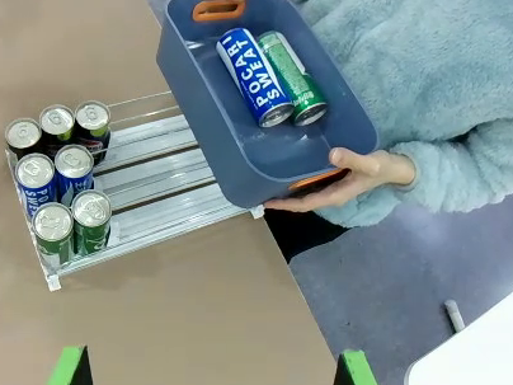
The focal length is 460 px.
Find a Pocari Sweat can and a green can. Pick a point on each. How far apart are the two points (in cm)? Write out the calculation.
Pocari Sweat can: pixel (255, 74), depth ≈ 55.7 cm
Green can: pixel (291, 79), depth ≈ 56.6 cm
Offset across the image ≈ 4.8 cm
Depth offset = 56.6 - 55.7 = 0.9 cm
Straight-line distance = sqrt(offset across the image^2 + depth offset^2) = sqrt(4.8^2 + 0.9^2) = 4.9 cm
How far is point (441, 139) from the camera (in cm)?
56.9
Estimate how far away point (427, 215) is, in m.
2.07
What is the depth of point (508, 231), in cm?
219.9
